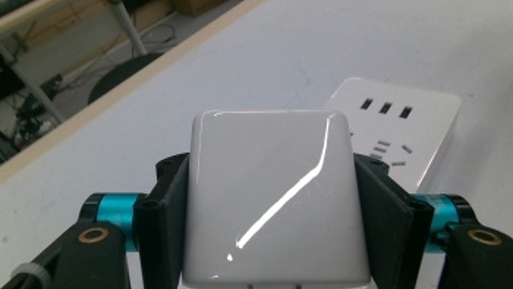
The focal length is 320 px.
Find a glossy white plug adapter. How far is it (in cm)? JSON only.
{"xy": [276, 226], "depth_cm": 8.8}
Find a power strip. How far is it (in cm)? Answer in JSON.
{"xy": [400, 118], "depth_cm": 21.8}
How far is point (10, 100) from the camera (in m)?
2.17
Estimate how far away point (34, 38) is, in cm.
193.9
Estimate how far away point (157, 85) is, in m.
0.40
